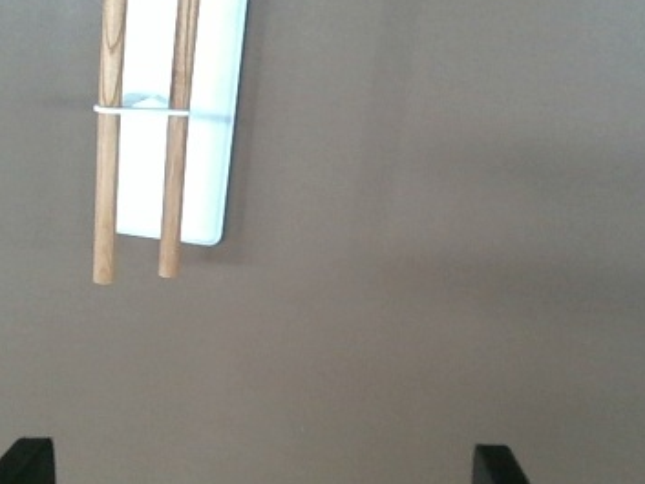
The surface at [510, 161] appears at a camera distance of 0.580 m.
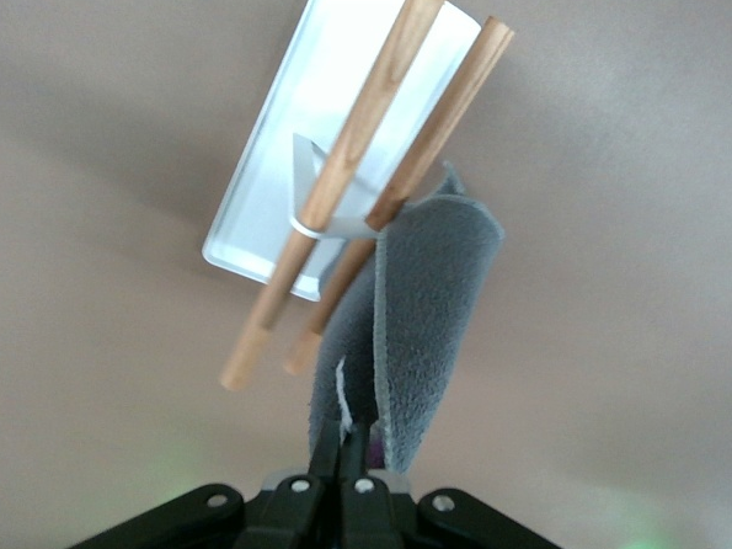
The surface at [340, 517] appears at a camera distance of 0.101 m.
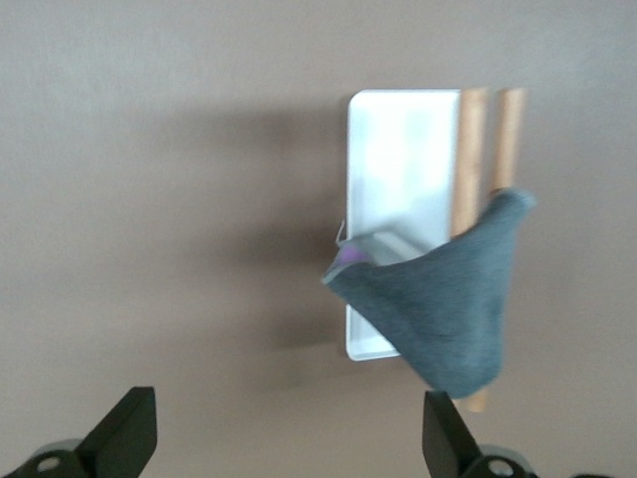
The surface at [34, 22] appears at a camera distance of 0.309 m.
